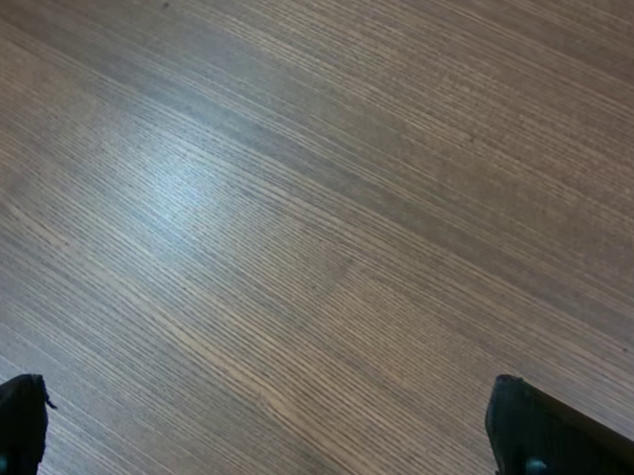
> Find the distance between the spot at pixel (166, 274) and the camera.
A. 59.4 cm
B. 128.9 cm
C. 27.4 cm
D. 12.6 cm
C.
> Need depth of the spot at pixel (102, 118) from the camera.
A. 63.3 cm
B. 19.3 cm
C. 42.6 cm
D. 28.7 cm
D.
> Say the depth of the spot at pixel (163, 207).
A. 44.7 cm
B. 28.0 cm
B.
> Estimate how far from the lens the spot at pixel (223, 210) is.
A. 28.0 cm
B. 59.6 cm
A.
